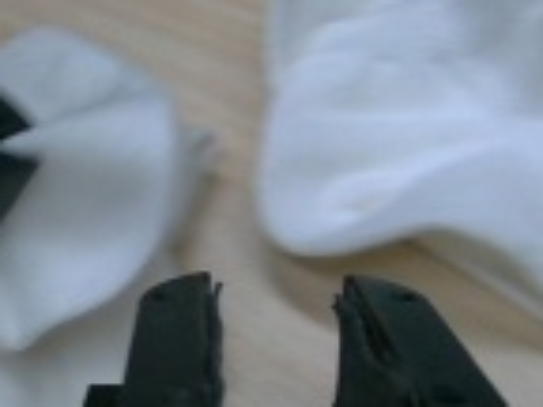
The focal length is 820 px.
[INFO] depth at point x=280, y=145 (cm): 17.1
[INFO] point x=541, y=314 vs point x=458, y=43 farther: point x=458, y=43
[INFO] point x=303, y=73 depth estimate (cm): 18.0
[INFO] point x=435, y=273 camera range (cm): 16.4
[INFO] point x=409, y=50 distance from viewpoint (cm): 18.1
